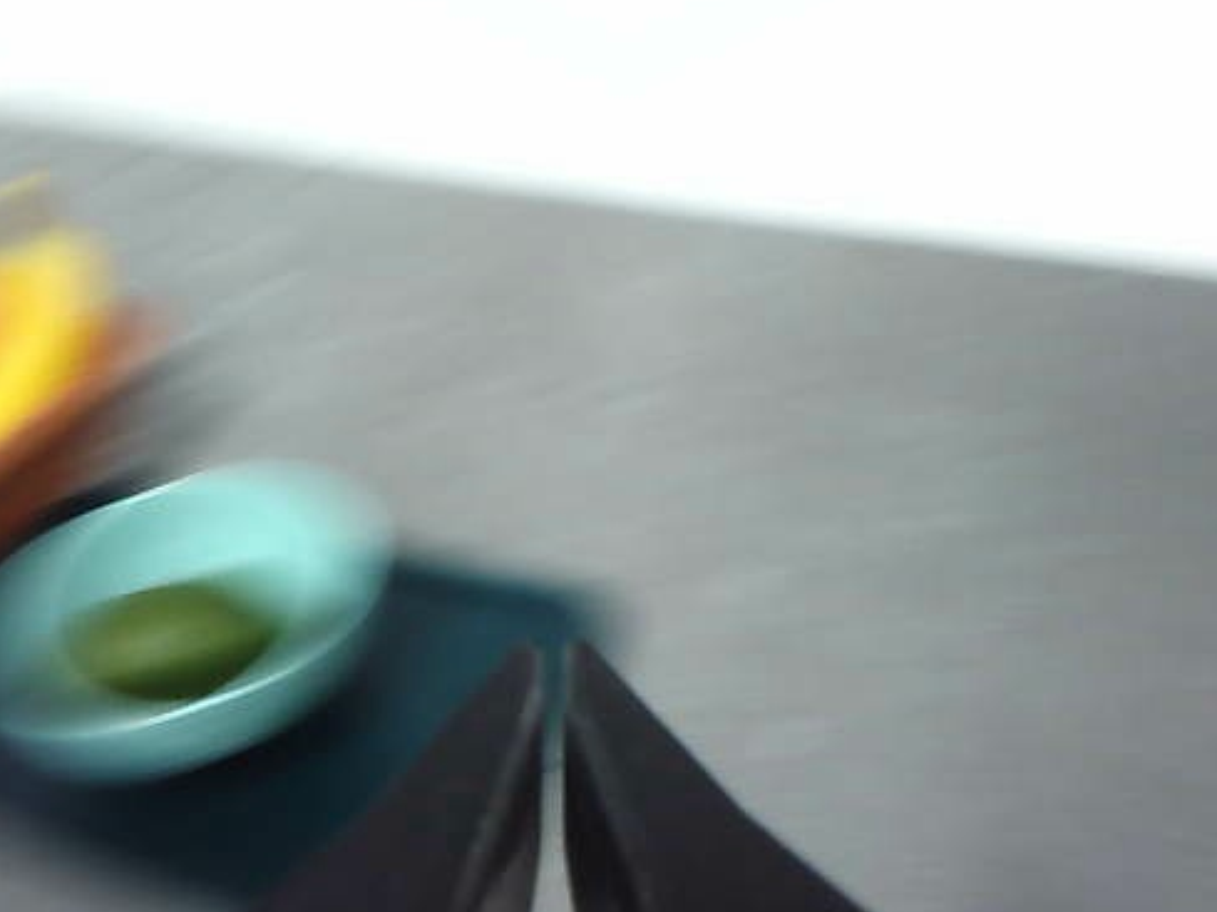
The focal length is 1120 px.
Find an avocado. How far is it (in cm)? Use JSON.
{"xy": [172, 637], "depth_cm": 38.5}
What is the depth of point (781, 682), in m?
0.426
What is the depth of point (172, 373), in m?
0.615
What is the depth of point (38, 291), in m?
0.517
